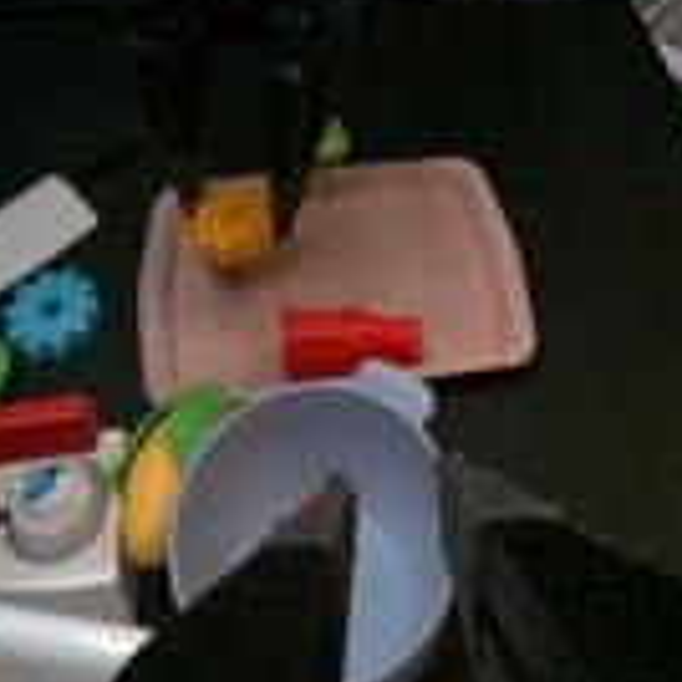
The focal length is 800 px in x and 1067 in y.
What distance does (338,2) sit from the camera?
390mm

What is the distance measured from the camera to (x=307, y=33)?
399 millimetres

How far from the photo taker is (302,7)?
15.46 inches

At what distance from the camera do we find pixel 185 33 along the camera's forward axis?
405 millimetres
